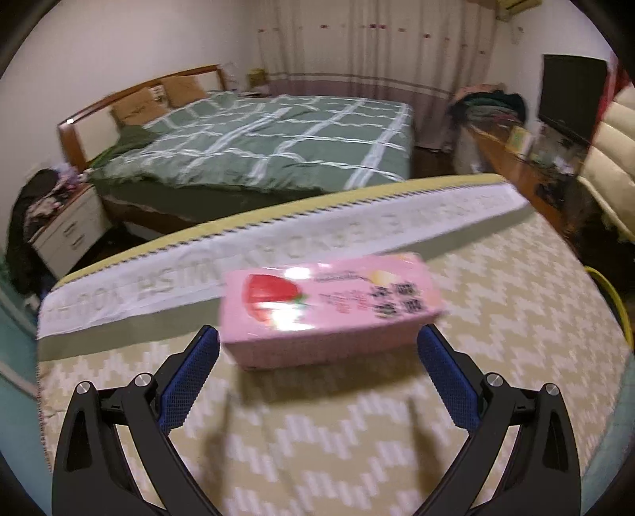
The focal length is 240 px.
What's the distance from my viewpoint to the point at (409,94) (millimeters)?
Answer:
2105 millimetres.
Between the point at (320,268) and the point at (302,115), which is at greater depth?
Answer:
The point at (302,115).
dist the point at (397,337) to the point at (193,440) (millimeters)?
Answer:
131 millimetres.
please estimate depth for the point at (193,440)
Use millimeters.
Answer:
97 millimetres.
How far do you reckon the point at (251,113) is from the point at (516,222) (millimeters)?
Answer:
1562 millimetres.
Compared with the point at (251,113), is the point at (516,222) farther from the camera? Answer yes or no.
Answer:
No.
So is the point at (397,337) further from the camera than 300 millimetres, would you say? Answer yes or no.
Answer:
No.
